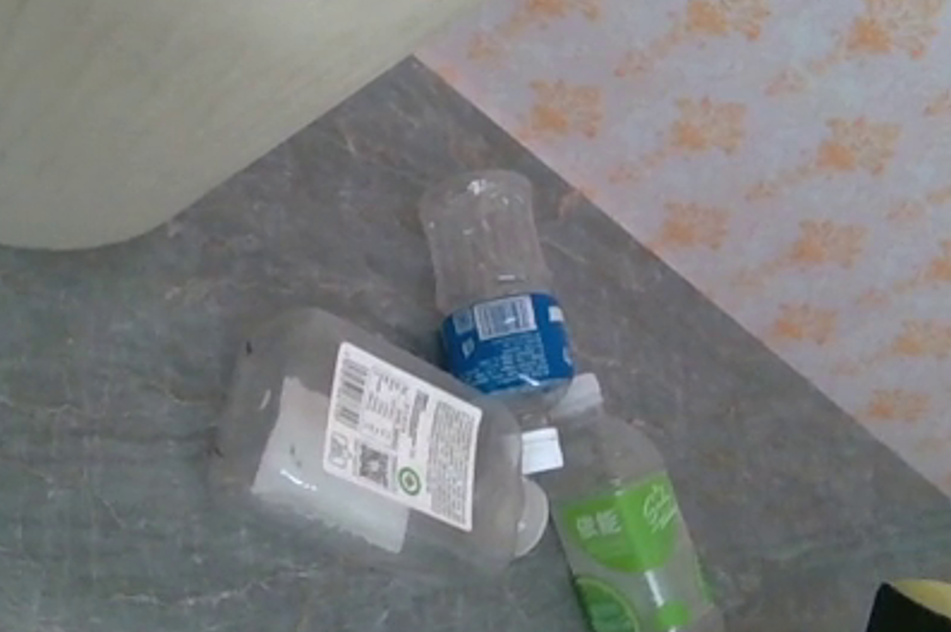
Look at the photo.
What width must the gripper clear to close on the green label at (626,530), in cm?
5.6
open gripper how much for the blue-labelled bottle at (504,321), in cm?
5.9
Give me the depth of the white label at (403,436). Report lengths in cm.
41.2
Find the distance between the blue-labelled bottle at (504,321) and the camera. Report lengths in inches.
18.8
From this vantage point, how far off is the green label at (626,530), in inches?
19.1
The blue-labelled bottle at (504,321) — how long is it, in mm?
132
